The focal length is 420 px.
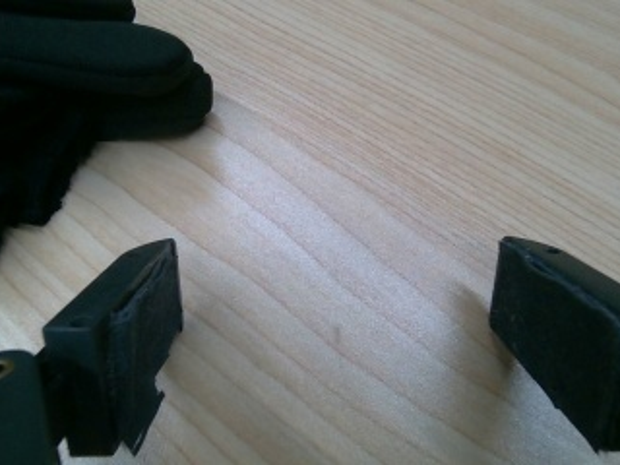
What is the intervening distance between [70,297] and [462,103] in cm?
13.1

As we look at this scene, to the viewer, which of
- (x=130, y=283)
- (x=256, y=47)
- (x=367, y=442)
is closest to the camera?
(x=130, y=283)

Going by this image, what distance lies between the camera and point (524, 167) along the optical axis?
0.418 ft

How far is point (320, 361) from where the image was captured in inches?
3.88

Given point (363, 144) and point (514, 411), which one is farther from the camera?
point (363, 144)

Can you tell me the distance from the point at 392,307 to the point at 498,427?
3.4cm

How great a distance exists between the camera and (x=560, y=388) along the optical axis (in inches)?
2.75

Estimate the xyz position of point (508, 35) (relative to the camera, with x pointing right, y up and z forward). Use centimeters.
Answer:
(7.4, 7.4, 15.9)

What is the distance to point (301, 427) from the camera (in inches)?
3.61

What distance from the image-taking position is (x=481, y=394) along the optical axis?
0.314ft

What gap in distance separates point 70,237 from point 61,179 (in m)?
0.019

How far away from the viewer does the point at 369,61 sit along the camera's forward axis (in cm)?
15.0

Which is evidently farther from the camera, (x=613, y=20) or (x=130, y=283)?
(x=613, y=20)

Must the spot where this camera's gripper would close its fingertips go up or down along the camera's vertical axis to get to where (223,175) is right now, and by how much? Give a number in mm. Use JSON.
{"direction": "up", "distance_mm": 23}

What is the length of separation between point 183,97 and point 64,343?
0.086 metres

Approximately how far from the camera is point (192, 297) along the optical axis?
0.105 metres

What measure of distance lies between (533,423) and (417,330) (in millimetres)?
31

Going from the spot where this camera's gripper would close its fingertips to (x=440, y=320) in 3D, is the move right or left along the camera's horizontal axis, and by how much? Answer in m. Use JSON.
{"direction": "right", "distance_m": 0.026}

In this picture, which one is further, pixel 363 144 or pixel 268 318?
pixel 363 144

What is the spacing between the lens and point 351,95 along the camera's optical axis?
141 mm

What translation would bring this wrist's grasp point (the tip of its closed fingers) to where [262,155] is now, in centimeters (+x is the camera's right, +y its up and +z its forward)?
(-2.0, 3.0, 1.5)

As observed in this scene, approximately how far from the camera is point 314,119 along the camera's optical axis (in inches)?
5.34

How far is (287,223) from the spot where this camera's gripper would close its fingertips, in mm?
16

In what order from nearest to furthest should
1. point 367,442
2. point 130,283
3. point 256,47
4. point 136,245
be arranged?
1. point 130,283
2. point 367,442
3. point 136,245
4. point 256,47

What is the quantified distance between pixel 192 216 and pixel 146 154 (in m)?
0.028

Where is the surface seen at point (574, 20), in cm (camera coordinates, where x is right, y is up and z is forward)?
(10.2, 8.2, 16.4)

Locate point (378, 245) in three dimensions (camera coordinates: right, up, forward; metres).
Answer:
(0.018, -0.003, 0.114)
